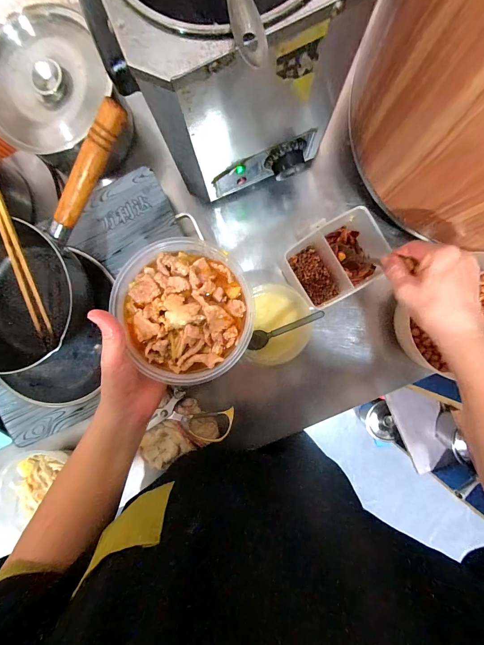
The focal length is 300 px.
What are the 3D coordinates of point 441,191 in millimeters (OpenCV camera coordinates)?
(207, -133, 340)

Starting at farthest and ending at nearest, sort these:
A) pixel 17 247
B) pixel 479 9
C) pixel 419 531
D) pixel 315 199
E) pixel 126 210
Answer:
pixel 419 531 → pixel 315 199 → pixel 126 210 → pixel 17 247 → pixel 479 9

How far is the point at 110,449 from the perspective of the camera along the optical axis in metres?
0.300

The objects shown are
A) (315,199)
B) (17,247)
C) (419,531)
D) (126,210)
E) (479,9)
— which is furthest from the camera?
(419,531)

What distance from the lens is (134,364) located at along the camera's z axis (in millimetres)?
309

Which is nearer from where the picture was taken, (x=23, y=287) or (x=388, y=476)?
(x=23, y=287)

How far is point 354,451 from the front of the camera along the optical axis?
1.176 meters

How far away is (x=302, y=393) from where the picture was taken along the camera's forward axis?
494mm

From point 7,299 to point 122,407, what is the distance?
0.278 metres

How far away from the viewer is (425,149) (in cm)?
31.6

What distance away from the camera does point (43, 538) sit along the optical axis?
28.6 centimetres

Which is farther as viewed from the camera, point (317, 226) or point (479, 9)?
point (317, 226)

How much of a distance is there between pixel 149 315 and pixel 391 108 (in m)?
0.320

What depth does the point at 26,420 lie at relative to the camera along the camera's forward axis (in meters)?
0.432

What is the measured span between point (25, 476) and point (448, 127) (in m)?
0.670

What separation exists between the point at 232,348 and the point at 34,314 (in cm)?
27.3

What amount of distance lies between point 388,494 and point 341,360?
100.0 cm

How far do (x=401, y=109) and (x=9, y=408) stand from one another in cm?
61.3

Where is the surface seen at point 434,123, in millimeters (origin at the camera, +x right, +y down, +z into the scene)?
(168, -172, 290)

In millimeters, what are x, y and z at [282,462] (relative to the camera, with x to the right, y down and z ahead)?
(61, 212, 444)

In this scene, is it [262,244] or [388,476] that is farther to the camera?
[388,476]

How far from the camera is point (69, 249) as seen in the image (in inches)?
15.39

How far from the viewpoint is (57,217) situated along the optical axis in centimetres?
34.4
